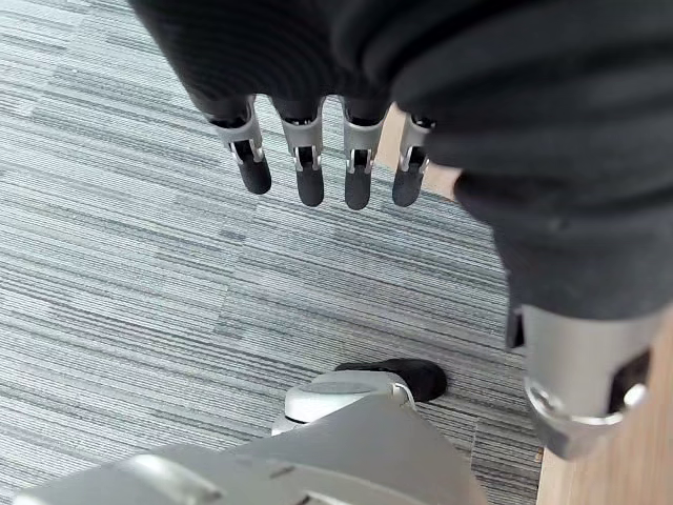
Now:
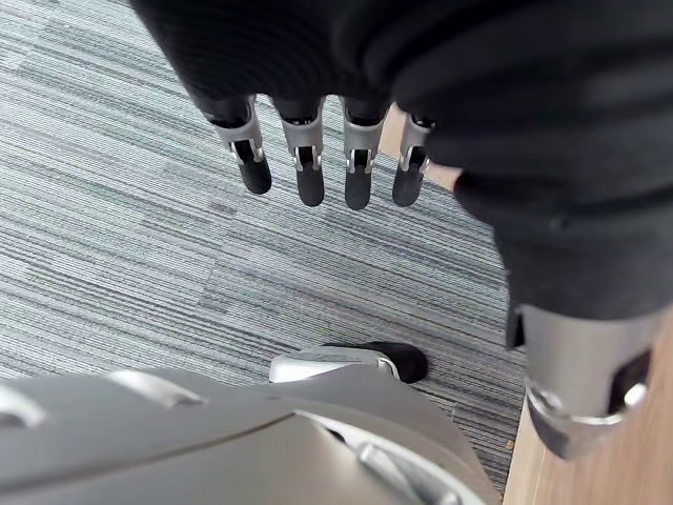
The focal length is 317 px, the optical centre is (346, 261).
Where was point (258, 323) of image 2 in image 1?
[273, 347]
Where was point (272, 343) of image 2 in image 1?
[289, 366]
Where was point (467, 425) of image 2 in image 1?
[491, 440]
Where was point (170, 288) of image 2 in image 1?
[186, 318]
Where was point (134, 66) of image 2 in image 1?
[140, 105]
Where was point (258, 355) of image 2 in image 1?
[275, 379]
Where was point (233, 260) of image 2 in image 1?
[246, 285]
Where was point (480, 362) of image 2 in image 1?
[500, 374]
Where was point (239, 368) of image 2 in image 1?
[256, 394]
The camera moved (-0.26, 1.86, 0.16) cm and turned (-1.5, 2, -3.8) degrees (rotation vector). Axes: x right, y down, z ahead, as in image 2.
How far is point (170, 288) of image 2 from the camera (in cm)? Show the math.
Match in image 1: (186, 318)
Lens distortion: small
With the camera's turn undone = (186, 318) rotated by (1.5, -2, 3.8) degrees = (169, 299)
Disparity in y = 299 - 288 = 11 px
Pixels from centre = 299 - 261 = 38 px
Depth = (focal length · move down - pixels from centre · move ahead) / disparity = (317 · 1.86 - 38 · 0.16) / 11 = (589.62 - 6.08) / 11 = 583.54 / 11 = 53.0 cm
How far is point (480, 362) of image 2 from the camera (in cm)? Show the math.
Match in image 1: (500, 374)
Lens distortion: small
With the camera's turn undone = (500, 374) rotated by (1.5, -2, 3.8) degrees = (478, 372)
Disparity in y = 372 - 362 = 10 px
Pixels from centre = 372 - 261 = 111 px
Depth = (focal length · move down - pixels from centre · move ahead) / disparity = (317 · 1.86 - 111 · 0.16) / 10 = (589.62 - 17.76) / 10 = 571.86 / 10 = 57.2 cm
